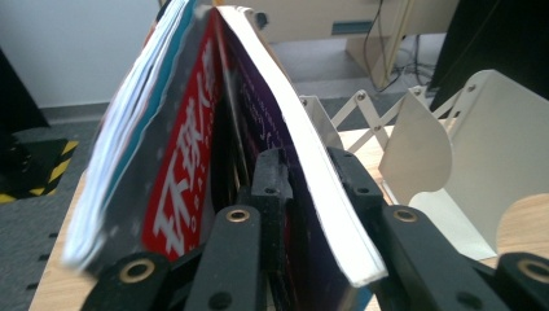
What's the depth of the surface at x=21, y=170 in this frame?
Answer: 48.1in
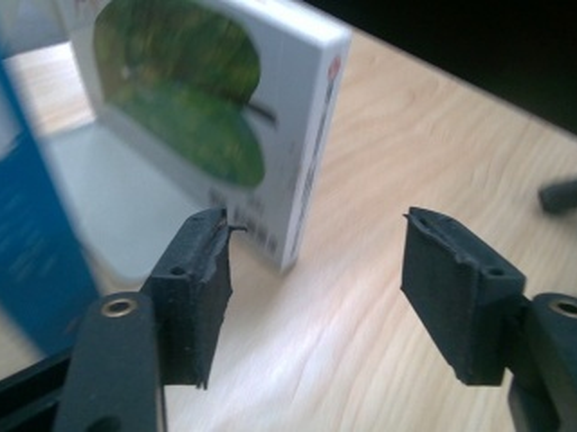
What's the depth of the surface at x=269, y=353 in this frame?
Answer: 7.3in
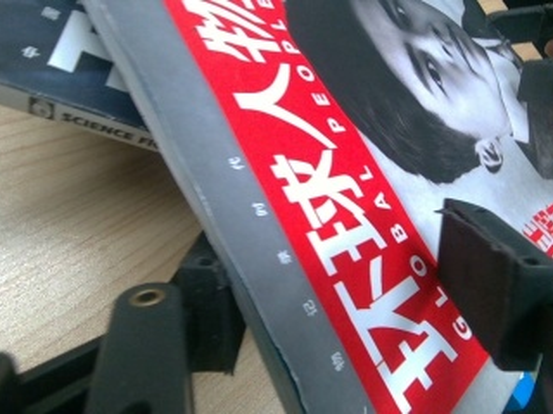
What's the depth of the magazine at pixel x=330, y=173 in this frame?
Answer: 3.6in
